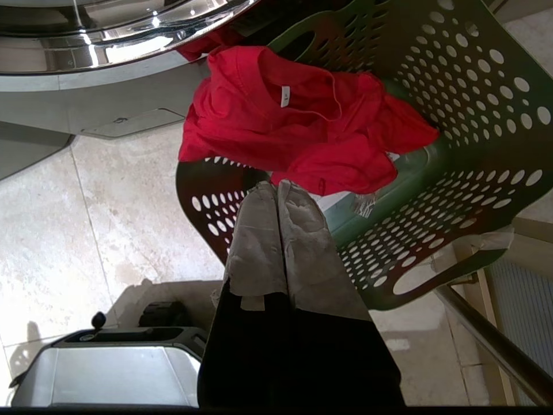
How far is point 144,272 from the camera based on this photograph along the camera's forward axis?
0.803 m

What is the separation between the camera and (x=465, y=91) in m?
0.533

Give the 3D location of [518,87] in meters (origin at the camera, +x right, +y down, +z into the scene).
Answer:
(0.270, -0.135, 0.443)

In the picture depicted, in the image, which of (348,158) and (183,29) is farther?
(348,158)

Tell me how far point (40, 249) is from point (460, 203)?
0.873m

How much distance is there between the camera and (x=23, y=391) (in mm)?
557

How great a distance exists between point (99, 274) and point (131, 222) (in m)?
0.147

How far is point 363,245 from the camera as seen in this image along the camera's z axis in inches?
25.51

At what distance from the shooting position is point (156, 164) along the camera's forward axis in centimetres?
78.7

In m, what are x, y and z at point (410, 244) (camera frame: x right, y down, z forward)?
(0.176, 0.049, 0.514)

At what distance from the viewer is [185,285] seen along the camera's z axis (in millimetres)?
791

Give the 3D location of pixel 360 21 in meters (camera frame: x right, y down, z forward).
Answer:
(0.099, -0.225, 0.460)

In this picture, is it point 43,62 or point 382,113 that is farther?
point 382,113

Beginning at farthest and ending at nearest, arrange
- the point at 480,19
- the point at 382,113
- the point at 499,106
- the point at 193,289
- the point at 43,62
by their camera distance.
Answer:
1. the point at 193,289
2. the point at 382,113
3. the point at 499,106
4. the point at 480,19
5. the point at 43,62

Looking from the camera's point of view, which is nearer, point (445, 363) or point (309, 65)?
point (309, 65)

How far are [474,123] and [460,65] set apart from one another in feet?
0.326

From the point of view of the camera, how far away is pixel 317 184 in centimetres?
70.8

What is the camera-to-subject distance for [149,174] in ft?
2.595

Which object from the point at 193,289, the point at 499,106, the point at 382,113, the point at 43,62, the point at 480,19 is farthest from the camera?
the point at 193,289

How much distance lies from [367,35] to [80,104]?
1.340 feet

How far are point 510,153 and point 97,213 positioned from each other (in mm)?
772

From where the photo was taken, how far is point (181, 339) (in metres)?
0.553

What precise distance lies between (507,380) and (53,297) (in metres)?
0.927
